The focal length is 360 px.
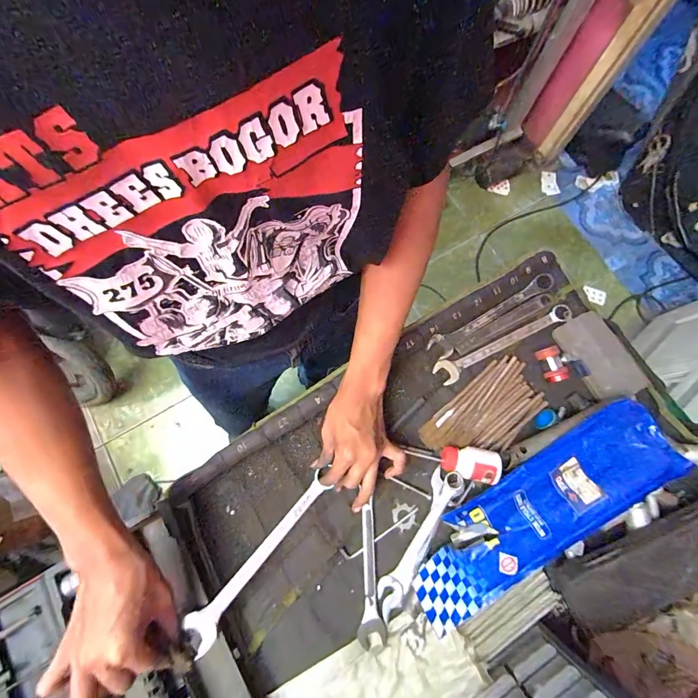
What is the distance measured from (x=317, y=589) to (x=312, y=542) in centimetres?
5.4

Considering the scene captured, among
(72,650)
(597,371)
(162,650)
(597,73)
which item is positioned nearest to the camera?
(72,650)

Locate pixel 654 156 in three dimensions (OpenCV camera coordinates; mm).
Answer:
(1126, -712, 1318)

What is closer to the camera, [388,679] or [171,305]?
[171,305]

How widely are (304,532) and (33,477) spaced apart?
29.6 centimetres

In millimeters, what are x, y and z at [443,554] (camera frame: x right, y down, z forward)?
(116, 253, 447)

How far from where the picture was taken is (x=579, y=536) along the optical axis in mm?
425

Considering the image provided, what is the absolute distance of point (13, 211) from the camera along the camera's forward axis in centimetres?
16.1

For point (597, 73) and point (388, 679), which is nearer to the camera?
point (388, 679)

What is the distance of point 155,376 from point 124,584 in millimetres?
1015

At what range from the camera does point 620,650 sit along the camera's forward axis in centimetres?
41.0

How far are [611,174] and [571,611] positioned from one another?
1.640 meters

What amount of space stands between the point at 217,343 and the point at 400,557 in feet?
1.160

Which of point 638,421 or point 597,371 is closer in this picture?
point 638,421

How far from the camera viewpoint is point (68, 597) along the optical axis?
420 millimetres

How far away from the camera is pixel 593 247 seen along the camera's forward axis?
4.688ft

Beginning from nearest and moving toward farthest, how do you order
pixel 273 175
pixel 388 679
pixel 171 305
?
pixel 273 175 < pixel 171 305 < pixel 388 679

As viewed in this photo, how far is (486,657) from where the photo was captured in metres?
0.420

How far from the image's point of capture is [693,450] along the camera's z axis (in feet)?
1.541

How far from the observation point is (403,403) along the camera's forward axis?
1.687ft

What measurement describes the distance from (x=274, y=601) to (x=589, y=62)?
163.0 cm

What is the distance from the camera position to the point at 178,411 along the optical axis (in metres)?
1.229

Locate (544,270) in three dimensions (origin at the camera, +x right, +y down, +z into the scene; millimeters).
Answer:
(297, -120, 545)
